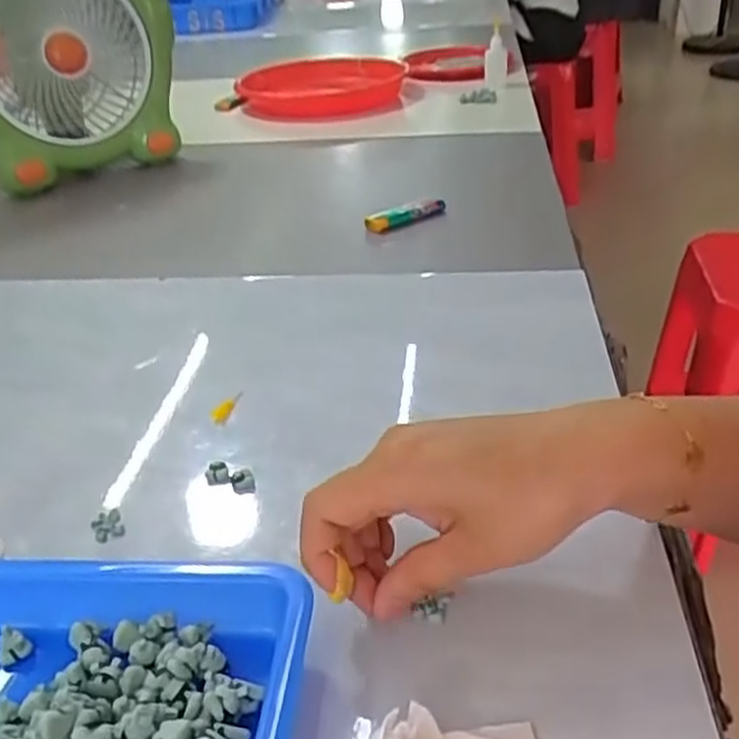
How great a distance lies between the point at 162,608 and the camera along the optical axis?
0.308 meters

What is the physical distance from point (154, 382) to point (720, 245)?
1.068 m

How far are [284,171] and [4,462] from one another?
614mm

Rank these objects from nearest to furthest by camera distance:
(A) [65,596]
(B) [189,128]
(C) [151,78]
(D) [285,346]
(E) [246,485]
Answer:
(A) [65,596] < (E) [246,485] < (D) [285,346] < (C) [151,78] < (B) [189,128]

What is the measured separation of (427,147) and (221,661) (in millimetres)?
770

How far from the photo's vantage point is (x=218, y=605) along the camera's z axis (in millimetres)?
306

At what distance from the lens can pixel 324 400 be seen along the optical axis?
0.460 meters

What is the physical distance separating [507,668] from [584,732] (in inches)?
1.36

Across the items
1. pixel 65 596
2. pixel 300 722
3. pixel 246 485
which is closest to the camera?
pixel 300 722

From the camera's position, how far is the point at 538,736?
260mm

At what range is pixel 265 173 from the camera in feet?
3.146

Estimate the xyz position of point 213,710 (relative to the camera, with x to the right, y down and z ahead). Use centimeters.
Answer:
(-5.3, 11.7, 26.1)

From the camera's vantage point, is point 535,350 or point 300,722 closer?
point 300,722

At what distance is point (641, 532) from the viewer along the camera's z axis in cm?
32.9

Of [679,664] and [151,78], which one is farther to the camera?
[151,78]

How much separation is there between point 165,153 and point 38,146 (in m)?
0.140

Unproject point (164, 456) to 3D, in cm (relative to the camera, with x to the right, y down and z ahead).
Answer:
(-11.1, 4.7, 41.3)

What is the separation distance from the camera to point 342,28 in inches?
67.76

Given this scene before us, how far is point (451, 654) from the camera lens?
0.292 metres

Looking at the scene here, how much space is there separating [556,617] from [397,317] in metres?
0.249

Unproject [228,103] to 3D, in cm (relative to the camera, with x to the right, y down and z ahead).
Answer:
(-21.0, -39.5, 113.5)

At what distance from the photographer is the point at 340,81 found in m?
1.219
